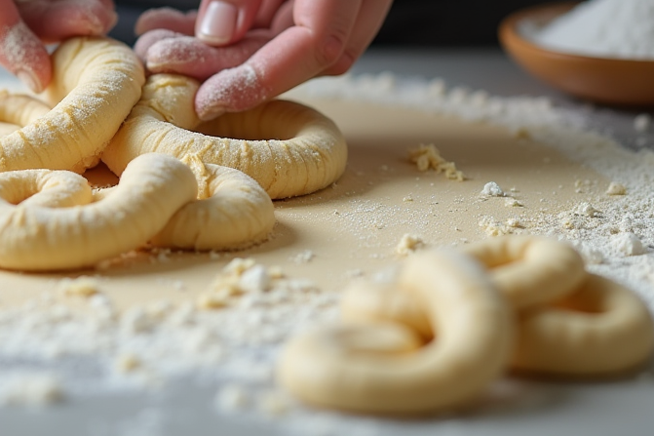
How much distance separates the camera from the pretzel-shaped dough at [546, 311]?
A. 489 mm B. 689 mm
A
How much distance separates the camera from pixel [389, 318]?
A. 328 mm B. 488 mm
B
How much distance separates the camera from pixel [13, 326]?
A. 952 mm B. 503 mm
B
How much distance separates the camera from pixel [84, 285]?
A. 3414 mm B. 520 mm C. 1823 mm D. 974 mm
B
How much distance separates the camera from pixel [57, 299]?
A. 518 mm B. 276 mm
A
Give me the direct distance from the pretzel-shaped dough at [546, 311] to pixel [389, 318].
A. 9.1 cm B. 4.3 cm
B
